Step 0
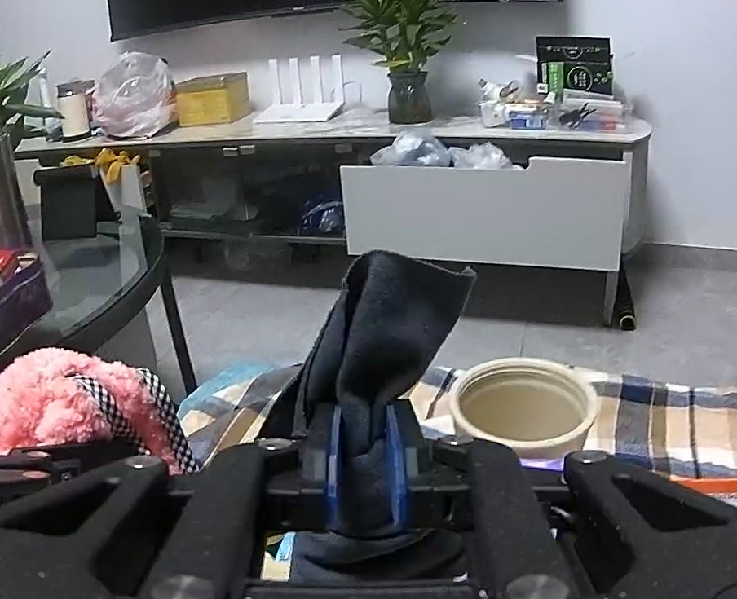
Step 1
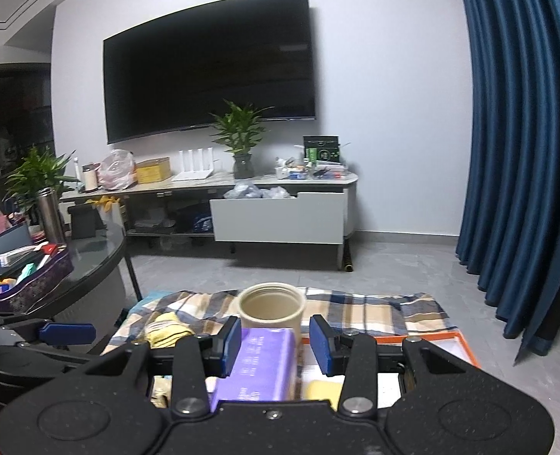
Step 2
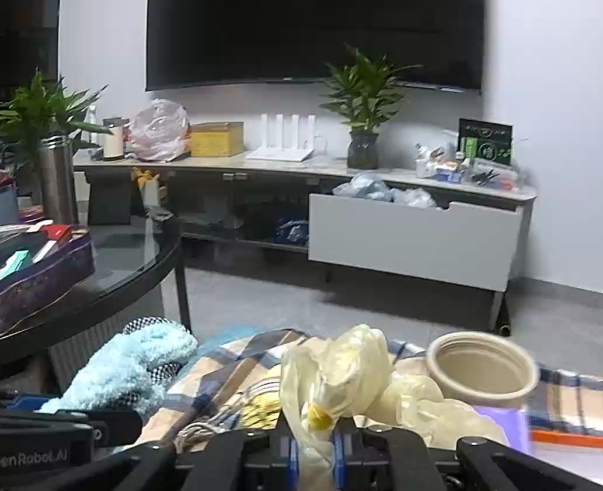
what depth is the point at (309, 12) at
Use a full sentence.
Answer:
The point at (309, 12) lies at roughly 1.50 m from the camera.
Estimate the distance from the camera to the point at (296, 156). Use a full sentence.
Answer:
The camera is separated from the point at (296, 156) by 1.60 m.
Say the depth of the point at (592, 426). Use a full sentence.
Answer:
The point at (592, 426) lies at roughly 0.35 m from the camera.
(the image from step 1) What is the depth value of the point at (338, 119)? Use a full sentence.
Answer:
The point at (338, 119) appears at a camera distance of 1.52 m.
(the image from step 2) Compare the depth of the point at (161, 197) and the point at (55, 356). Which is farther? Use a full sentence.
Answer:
Of the point at (161, 197) and the point at (55, 356), the camera is farther from the point at (161, 197).
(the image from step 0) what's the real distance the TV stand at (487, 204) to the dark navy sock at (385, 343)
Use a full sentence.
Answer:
The vector from the TV stand at (487, 204) to the dark navy sock at (385, 343) has a length of 1.15 m.
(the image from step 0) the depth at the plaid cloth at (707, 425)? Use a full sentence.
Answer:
Relative to the camera, the plaid cloth at (707, 425) sits at a depth of 0.44 m.
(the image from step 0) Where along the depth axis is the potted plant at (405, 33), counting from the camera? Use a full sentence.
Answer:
Along the camera's viewing axis, the potted plant at (405, 33) is 1.33 m out.
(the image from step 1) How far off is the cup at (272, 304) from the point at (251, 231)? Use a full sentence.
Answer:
distance from the point at (251, 231) to the cup at (272, 304) is roughly 0.95 m
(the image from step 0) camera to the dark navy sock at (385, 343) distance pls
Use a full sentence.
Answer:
The distance between the lens and the dark navy sock at (385, 343) is 0.12 m.
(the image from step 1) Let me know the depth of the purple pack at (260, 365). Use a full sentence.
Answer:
Measured from the camera, the purple pack at (260, 365) is 0.25 m away.
